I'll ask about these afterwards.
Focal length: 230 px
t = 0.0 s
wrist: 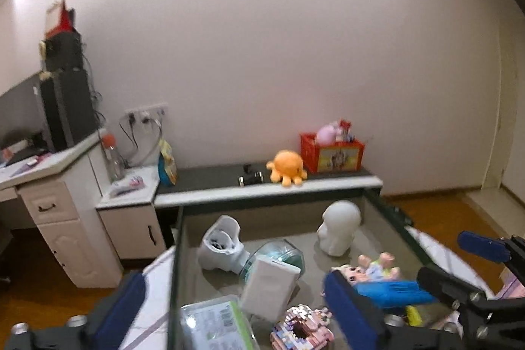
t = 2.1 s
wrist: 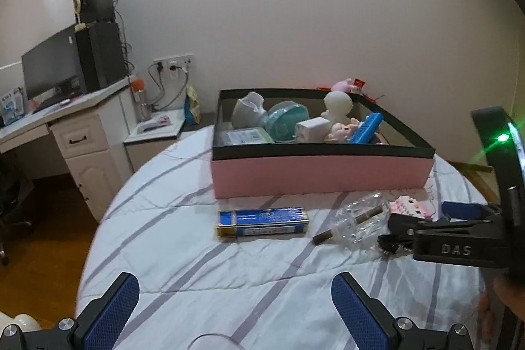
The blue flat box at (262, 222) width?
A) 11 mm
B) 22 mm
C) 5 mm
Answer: B
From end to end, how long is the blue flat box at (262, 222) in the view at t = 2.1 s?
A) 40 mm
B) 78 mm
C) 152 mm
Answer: B
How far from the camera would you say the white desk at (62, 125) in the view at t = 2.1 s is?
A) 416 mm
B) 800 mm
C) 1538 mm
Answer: B
